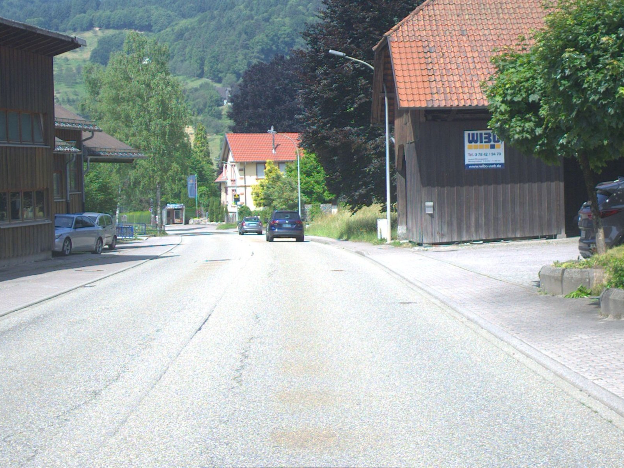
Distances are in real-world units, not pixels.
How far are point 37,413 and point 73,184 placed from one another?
4221cm

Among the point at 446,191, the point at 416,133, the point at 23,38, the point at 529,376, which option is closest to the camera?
the point at 529,376

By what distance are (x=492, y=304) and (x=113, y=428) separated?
11786 millimetres

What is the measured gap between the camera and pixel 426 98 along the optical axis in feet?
140

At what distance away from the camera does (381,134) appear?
58.9 metres

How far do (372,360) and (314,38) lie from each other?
157 ft

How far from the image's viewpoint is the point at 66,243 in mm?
43668

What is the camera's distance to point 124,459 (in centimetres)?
817

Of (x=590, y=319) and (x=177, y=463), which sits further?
(x=590, y=319)

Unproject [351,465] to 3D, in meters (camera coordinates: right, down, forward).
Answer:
(0.24, 1.38, 8.00)

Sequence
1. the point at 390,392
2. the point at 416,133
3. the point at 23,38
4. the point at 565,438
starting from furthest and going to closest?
the point at 416,133, the point at 23,38, the point at 390,392, the point at 565,438

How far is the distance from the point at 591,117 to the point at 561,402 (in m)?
6.07

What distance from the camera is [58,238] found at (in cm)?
4290

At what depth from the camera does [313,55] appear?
60.3 metres

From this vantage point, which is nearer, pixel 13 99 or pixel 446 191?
pixel 13 99

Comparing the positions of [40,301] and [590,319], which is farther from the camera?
[40,301]

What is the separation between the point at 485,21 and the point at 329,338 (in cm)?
3224

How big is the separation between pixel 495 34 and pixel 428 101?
179 inches

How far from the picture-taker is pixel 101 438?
8926 millimetres

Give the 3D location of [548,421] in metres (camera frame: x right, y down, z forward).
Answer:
(1.71, 1.35, 9.70)

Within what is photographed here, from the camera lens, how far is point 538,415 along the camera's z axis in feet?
32.7

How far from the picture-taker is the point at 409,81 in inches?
1702

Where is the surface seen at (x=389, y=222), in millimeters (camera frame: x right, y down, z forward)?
(3563, -543, 61596)
